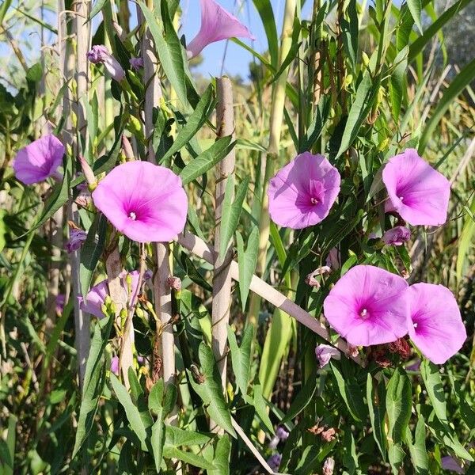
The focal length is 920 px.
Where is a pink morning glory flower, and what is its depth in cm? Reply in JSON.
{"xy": [143, 201], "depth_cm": 76.4}
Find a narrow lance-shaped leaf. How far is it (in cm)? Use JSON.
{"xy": [211, 389], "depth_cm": 81.9}
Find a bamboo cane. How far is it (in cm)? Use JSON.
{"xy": [223, 263], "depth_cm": 83.1}
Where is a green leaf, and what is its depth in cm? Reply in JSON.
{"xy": [93, 381], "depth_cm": 77.3}
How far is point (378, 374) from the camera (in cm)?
84.0
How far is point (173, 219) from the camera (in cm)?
75.3
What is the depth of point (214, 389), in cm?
81.9
